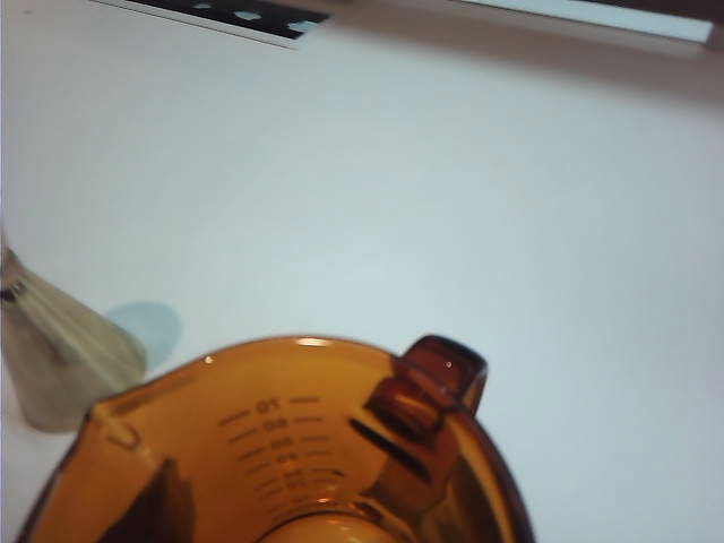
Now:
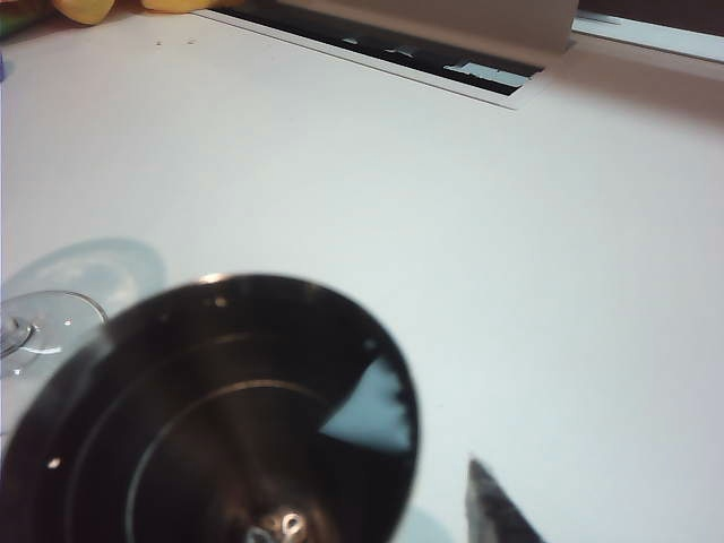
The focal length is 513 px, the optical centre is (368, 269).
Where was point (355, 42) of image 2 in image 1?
[175, 1]
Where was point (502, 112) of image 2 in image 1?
[285, 51]
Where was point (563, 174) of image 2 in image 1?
[319, 94]
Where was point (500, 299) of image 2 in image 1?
[247, 181]
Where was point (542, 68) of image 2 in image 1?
[329, 15]
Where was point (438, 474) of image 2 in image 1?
[175, 285]
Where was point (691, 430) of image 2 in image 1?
[349, 242]
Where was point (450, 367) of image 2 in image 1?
[199, 225]
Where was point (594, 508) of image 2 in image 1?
[272, 289]
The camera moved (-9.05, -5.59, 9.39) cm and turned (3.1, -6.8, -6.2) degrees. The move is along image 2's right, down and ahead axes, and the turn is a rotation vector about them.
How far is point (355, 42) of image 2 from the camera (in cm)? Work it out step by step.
In image 1: (175, 1)
Lens distortion: small
Corrected for the turn = (175, 1) rotated by (-3.1, 6.8, 6.2) degrees = (272, 29)
Disparity in x = 272 - 355 = -83 px
Pixels from centre = 272 - 368 = -96 px
Depth = (focal length × move right - pixels from centre × move ahead) / disparity = (513 × (-9.05) - (-96) × 9.39) / (-83) = (-4642.65 - (-901.44)) / (-83) = -3741.21 / (-83) = 45.1 cm
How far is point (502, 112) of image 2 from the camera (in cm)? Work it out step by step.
In image 1: (285, 51)
Lens distortion: small
Corrected for the turn = (285, 51) rotated by (-3.1, 6.8, 6.2) degrees = (369, 81)
Disparity in x = 369 - 502 = -133 px
Pixels from centre = 369 - 368 = 1 px
Depth = (focal length × move right - pixels from centre × move ahead) / disparity = (513 × (-9.05) - 1 × 9.39) / (-133) = (-4642.65 - 9.39) / (-133) = -4652.04 / (-133) = 35.0 cm
